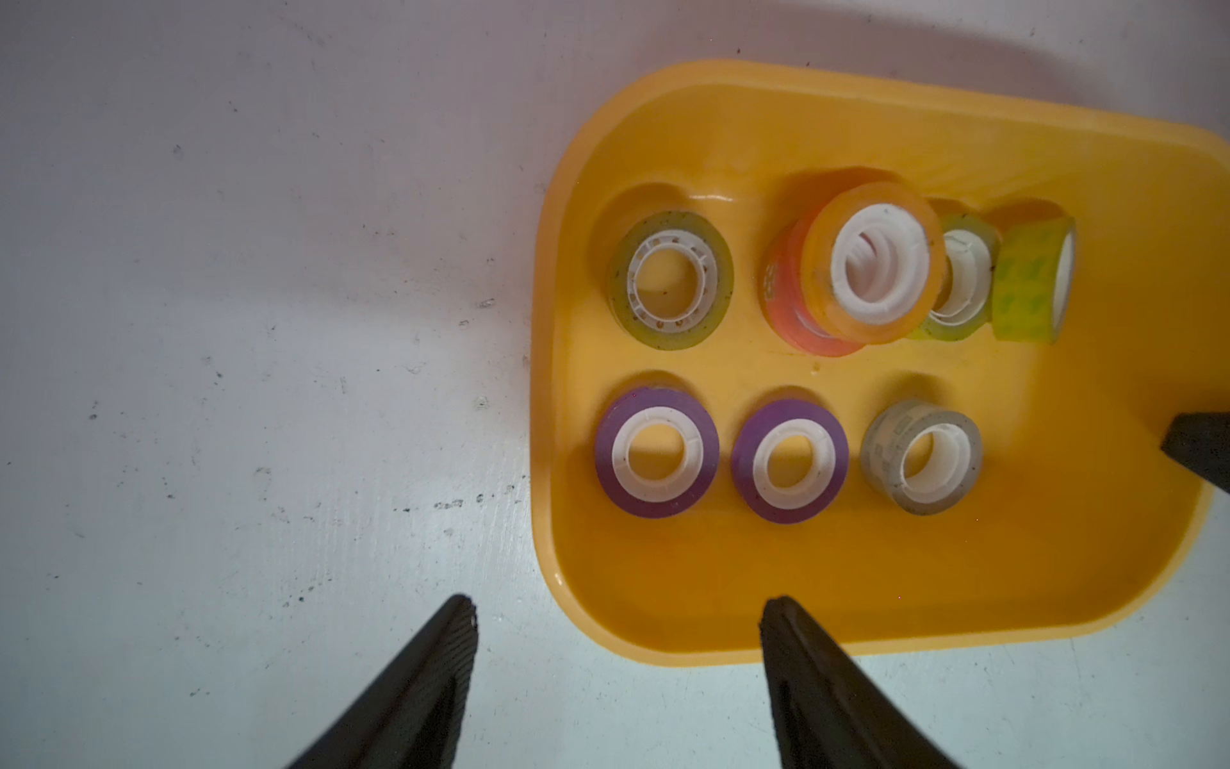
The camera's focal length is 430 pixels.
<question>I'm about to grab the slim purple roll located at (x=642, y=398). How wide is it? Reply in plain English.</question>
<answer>The width across the slim purple roll located at (x=642, y=398) works out to 5.5 cm.</answer>
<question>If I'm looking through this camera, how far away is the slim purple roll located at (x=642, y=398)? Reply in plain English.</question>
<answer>The slim purple roll located at (x=642, y=398) is at a depth of 18.0 cm.</answer>
